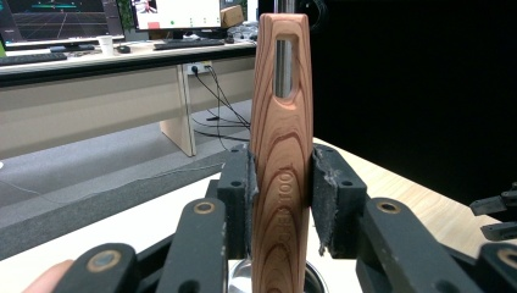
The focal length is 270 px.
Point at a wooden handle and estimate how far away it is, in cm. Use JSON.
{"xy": [281, 143], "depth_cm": 9.3}
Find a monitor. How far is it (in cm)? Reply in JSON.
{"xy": [179, 16], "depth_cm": 190.2}
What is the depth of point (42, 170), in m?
1.868
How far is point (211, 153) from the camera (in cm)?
206.5
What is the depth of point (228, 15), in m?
2.092
